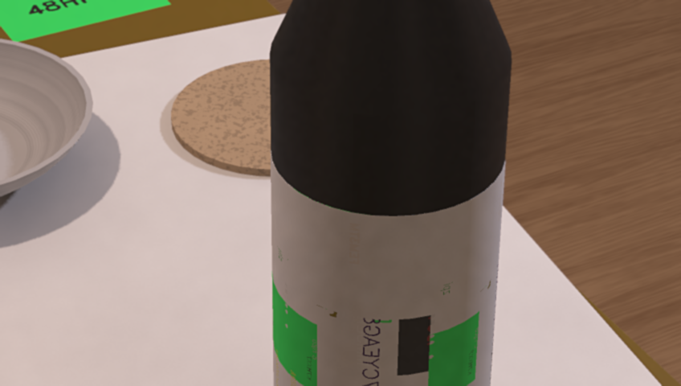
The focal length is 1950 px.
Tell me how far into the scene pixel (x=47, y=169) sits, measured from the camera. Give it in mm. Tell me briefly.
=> 853 millimeters from the camera.
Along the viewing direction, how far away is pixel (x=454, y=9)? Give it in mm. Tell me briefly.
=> Close to 580 millimeters.
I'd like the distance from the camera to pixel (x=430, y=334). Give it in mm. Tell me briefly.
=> Its depth is about 628 millimeters.
